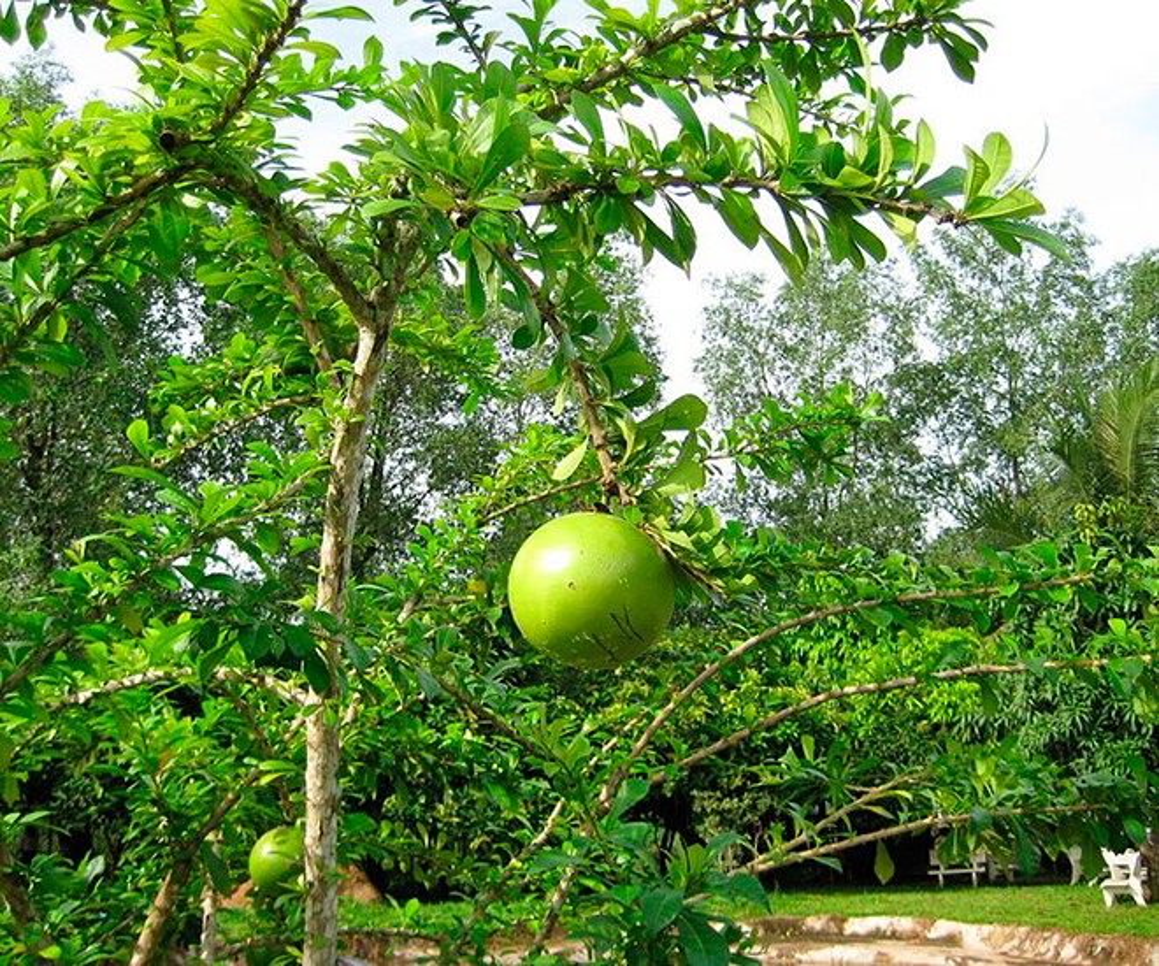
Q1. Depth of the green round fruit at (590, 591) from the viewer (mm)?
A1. It's about 1886 mm away.

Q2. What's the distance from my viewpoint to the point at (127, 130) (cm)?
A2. Somewhere near 210.1 cm.

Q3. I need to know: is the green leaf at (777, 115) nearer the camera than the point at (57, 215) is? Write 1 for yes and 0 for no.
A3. 1

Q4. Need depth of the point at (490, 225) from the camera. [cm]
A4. 182.9 cm or so.

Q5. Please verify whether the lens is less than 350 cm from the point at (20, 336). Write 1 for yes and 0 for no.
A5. 1

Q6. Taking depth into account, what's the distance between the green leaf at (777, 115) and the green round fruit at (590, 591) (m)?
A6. That's roughly 0.548 m.

